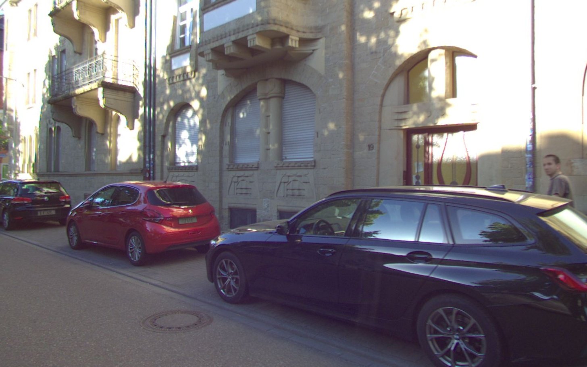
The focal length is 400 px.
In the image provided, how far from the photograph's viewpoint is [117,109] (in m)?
13.5

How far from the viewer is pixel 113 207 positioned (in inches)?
307

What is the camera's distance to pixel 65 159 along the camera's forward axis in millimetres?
17874

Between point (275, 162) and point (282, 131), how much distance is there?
2.43ft

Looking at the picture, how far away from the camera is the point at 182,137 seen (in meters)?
12.9

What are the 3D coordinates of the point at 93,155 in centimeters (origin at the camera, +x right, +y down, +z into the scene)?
(-827, -115, 1655)

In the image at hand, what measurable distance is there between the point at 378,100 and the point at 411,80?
0.81 m

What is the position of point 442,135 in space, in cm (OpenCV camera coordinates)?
(282, -89, 762)

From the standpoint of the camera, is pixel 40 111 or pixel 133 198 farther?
pixel 40 111

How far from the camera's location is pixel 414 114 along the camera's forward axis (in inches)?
301

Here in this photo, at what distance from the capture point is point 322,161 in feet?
28.1

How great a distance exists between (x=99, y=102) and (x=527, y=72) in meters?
12.2

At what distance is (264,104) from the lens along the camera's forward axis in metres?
9.81

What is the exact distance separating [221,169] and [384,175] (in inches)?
184

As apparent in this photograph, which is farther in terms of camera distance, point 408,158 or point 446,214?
point 408,158

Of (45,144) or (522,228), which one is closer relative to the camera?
(522,228)

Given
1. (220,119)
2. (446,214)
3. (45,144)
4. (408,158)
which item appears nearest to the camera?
(446,214)

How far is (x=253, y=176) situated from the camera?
1007cm

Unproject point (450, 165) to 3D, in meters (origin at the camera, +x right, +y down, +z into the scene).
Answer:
(2.95, -0.32, 7.54)

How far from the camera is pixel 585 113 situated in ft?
19.2

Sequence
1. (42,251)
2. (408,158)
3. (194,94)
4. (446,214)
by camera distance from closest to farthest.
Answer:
(446,214) < (408,158) < (42,251) < (194,94)

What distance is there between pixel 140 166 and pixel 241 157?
15.4ft

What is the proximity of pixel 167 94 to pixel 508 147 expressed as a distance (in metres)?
10.3
